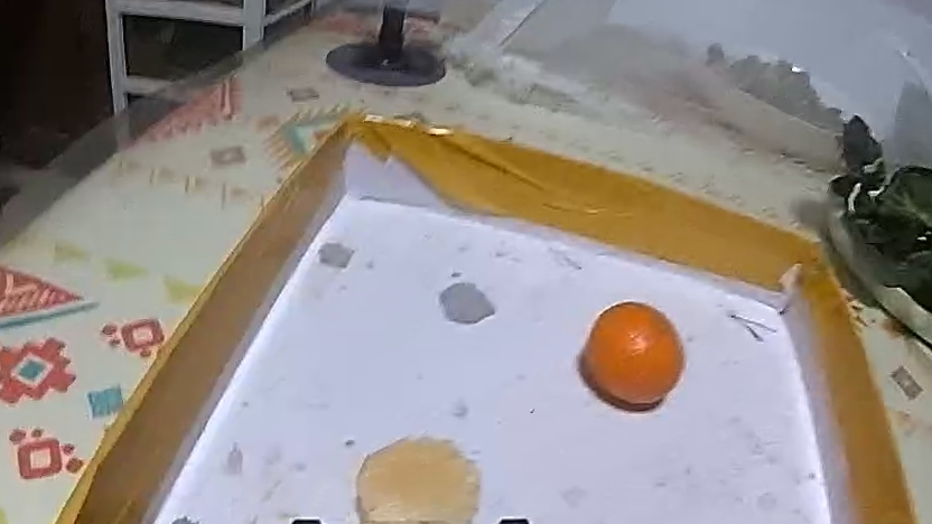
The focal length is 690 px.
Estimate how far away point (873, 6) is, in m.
0.43
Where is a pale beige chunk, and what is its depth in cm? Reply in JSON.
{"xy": [420, 479], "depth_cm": 18.3}
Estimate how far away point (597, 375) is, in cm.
23.9
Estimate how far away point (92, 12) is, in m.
1.27
